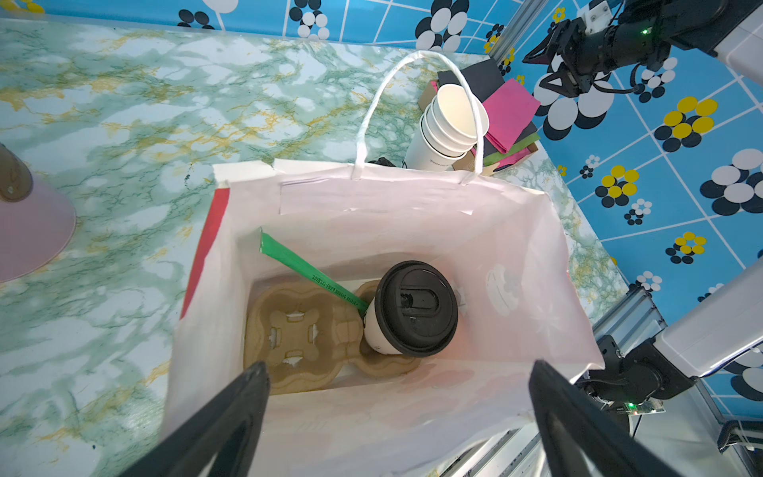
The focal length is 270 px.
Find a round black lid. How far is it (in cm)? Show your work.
Location: (414, 302)
Opposite edges: (377, 318), (455, 298)
Size in the image = √((455 - 377)² + (318 - 298)²) = 81 px
Real size ≈ 8.3 cm
Distance = focal length · real size / size in the image = 270 · 8.3 / 81 = 27.7 cm
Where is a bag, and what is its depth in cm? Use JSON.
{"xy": [359, 217], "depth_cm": 19.6}
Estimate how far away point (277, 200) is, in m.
0.15
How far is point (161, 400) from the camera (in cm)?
26.6
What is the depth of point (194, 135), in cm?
37.4
